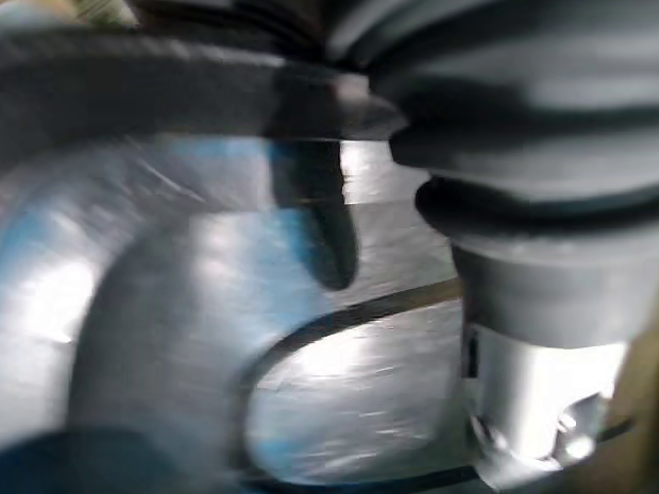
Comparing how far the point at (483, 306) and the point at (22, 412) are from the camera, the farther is the point at (22, 412).
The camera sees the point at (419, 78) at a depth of 0.070 metres.
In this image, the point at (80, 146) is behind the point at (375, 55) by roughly 0.029 metres.
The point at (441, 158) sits 0.071 metres from the camera.
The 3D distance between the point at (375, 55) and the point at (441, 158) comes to 0.030 metres.
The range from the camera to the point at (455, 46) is 0.061 metres.
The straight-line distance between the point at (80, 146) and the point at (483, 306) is 0.140 metres.
